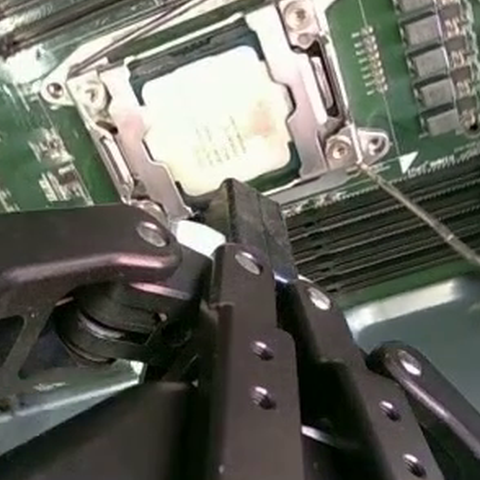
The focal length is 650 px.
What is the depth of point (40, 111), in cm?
21.9
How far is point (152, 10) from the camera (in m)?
0.198
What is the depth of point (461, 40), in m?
0.200
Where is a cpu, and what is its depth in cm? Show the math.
Pixel: (216, 129)
Endpoints: (147, 147), (287, 98)
Apparent size = sqrt((287 - 147)^2 + (147 - 98)^2) = 148 px
True size ≈ 4.8 cm
Depth = focal length * true size / apparent size = 650 * 4.8 / 148 = 21.1 cm
